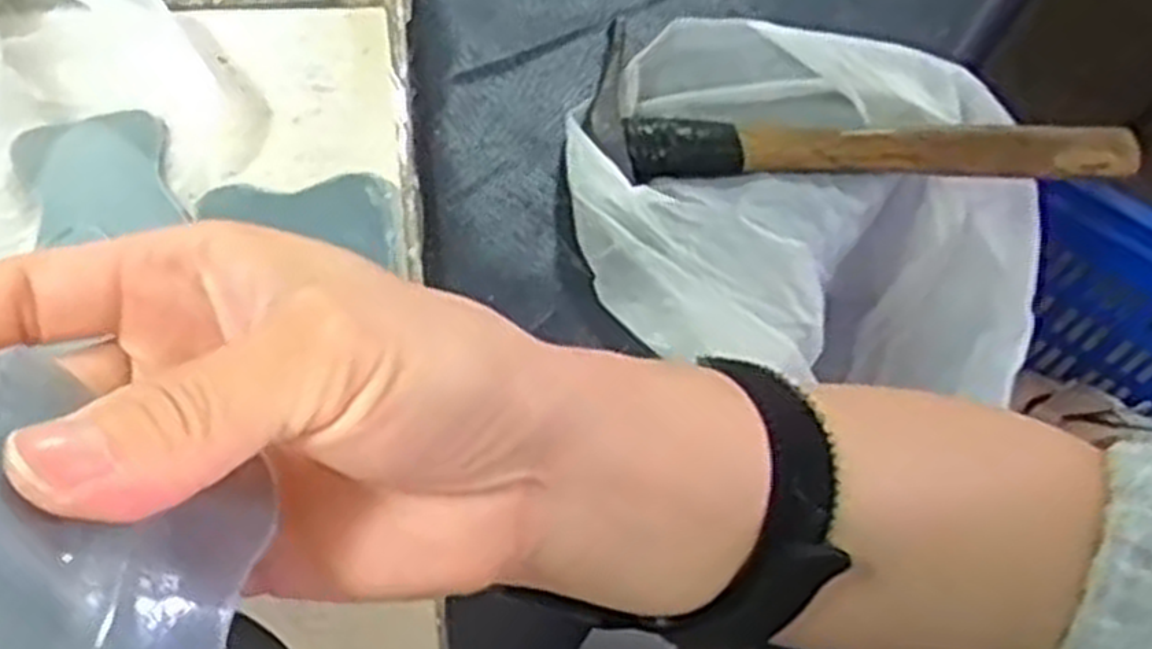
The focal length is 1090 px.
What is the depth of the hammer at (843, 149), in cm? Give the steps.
Edges: (602, 69), (1131, 177)
Actual size across the view ≈ 23.5 cm
Size in the image = √((1131 − 602)² + (177 − 69)²) = 540 px
Distance from the camera = focal length × actual size / size in the image = 1090 × 23.5 / 540 = 47.4 cm
